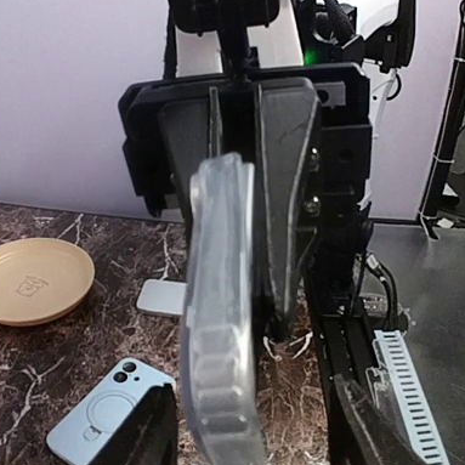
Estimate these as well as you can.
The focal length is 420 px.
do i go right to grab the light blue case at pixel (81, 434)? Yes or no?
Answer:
no
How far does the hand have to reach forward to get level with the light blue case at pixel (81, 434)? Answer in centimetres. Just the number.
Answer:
14.6
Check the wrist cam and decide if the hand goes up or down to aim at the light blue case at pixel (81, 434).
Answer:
down
